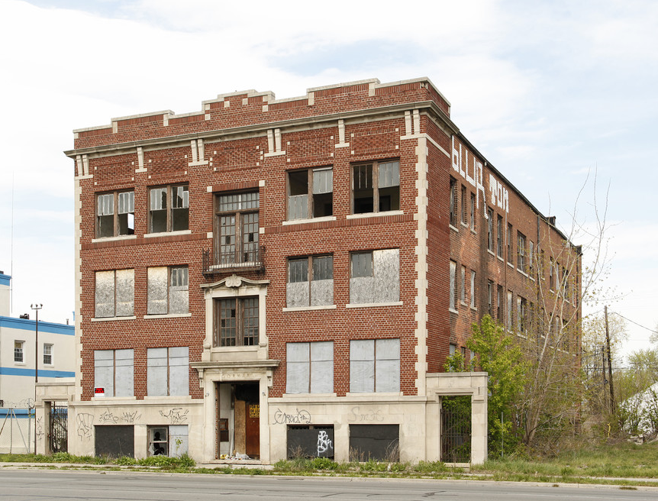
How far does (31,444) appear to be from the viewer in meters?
45.6

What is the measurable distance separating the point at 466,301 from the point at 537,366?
383 centimetres

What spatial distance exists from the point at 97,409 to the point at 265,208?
10.8m

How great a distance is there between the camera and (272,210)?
33491 millimetres

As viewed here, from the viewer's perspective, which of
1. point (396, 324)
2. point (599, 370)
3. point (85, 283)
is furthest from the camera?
point (599, 370)

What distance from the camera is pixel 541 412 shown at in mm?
34074

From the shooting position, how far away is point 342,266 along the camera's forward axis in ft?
105

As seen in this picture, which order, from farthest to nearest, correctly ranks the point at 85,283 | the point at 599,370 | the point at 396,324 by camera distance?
1. the point at 599,370
2. the point at 85,283
3. the point at 396,324

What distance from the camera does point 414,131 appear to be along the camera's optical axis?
31449 mm

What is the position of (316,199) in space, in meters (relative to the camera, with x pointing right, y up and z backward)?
(-0.47, 1.91, -32.96)

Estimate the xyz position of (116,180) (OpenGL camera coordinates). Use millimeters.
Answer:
(-8868, 2914, -36642)

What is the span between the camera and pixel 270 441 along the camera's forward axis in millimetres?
32276

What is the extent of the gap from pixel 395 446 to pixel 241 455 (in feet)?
21.5

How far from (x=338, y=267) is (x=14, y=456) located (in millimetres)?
16349

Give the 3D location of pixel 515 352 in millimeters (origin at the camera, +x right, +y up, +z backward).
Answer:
(6836, -3732, -32212)

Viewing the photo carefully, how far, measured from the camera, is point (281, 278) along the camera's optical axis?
3301cm

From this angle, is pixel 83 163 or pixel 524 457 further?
pixel 83 163

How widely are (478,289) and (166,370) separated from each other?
13452 mm

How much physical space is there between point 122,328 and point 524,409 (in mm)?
16323

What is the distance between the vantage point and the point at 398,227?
31320mm

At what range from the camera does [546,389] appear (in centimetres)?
3388

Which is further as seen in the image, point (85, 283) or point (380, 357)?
point (85, 283)
